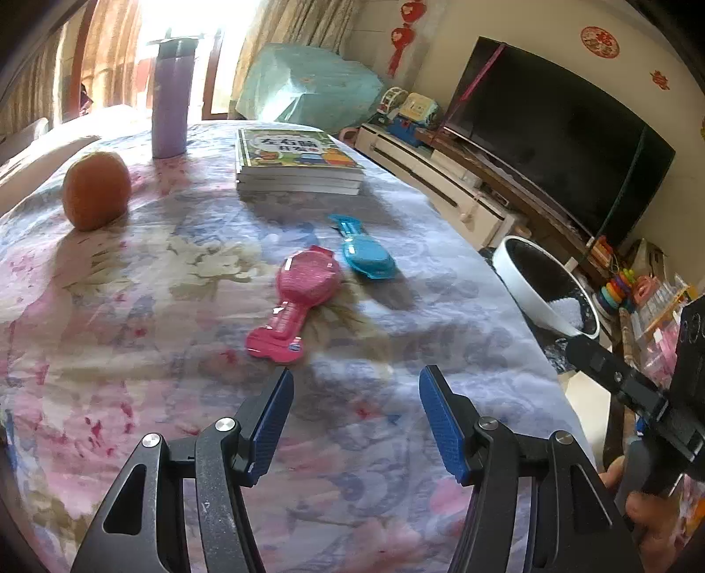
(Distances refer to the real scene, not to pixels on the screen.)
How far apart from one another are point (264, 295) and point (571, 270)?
1.25 metres

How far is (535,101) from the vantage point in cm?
83.3

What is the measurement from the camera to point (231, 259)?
0.20 meters

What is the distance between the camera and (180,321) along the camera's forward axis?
0.15 m

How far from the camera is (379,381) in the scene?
16.5cm

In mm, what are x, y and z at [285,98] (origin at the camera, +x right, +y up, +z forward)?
(-439, 1268, 1303)

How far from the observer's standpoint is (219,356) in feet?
0.48

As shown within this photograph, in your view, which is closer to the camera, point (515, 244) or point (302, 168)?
point (302, 168)

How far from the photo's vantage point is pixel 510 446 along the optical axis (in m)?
0.06

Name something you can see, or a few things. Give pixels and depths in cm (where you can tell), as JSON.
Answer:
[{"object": "floral tablecloth", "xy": [132, 308], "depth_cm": 14.0}, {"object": "TV", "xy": [551, 132], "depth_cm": 85.0}, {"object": "purple bottle", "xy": [169, 97]}, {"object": "blue toy", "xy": [368, 253], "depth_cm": 22.0}, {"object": "pink toy", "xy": [299, 291], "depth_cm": 17.8}, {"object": "low cabinet", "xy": [440, 185], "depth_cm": 126.0}]

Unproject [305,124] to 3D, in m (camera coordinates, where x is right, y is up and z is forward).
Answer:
(-0.309, 1.078, 1.382)

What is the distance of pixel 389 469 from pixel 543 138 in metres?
1.46

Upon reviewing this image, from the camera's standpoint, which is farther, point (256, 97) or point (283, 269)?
point (256, 97)

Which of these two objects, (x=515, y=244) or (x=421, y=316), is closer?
(x=421, y=316)

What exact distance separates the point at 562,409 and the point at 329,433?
0.21 m

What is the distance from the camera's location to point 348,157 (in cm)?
34.6

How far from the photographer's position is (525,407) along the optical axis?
0.18m

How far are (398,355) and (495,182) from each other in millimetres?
1215
